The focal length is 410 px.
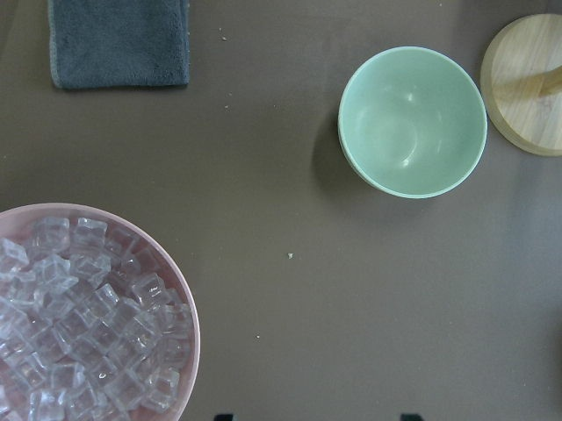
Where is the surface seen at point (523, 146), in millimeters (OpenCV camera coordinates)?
(251, -65, 421)

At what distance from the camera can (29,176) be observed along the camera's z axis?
372mm

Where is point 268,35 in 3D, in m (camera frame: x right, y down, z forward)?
(-0.014, -0.173, 0.403)

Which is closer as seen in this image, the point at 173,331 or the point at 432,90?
the point at 173,331

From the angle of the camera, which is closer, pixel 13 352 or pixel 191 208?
pixel 13 352

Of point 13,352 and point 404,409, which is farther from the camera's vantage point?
point 404,409

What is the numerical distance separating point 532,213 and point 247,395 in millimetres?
342

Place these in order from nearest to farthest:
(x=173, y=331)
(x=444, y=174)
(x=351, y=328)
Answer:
(x=173, y=331)
(x=444, y=174)
(x=351, y=328)

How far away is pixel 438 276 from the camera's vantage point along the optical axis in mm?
408

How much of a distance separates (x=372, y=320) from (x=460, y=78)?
0.24 metres

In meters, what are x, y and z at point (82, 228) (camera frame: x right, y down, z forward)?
(-0.150, 0.014, 0.305)

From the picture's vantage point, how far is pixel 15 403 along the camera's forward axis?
30.7 cm

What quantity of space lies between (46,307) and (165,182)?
143 millimetres

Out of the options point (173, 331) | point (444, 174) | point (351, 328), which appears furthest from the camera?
point (351, 328)

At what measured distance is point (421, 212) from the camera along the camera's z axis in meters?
0.41

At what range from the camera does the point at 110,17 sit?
37.9cm

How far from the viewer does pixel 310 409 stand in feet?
1.27

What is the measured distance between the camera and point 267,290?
389 mm

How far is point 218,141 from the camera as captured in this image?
39.2cm

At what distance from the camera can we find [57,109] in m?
0.38

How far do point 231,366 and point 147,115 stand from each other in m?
0.25

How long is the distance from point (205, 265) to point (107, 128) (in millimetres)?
159

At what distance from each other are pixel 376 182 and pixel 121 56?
10.23 inches
